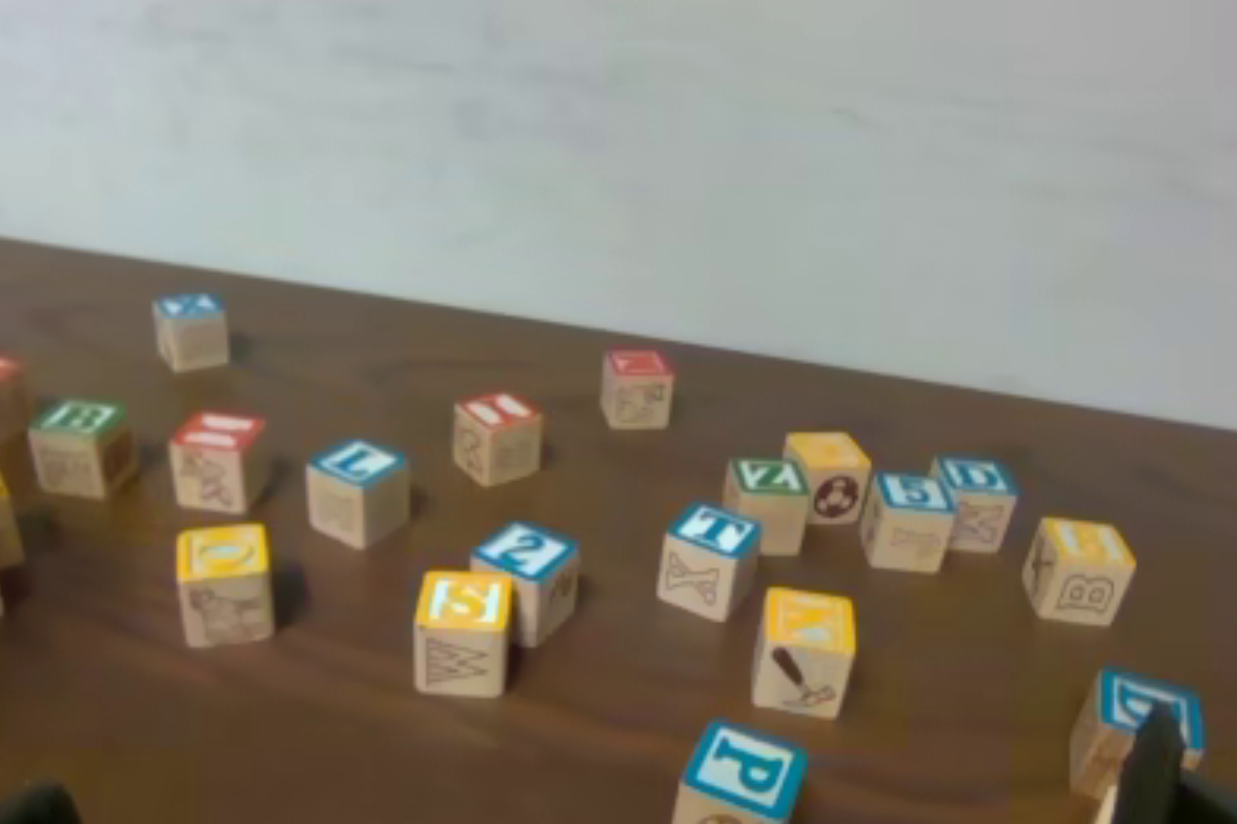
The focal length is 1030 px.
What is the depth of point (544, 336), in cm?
61.1
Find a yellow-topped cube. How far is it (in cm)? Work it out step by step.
Position in the image: (222, 554)
Endpoints: (222, 529), (228, 642)
Apparent span = sqrt((228 - 222)**2 + (642 - 529)**2) = 113 px
Real span ~ 4.0 cm
Distance = focal length * real span / apparent span = 1030 * 4.0 / 113 = 36.5 cm
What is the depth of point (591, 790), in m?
0.319
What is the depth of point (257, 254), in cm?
64.9
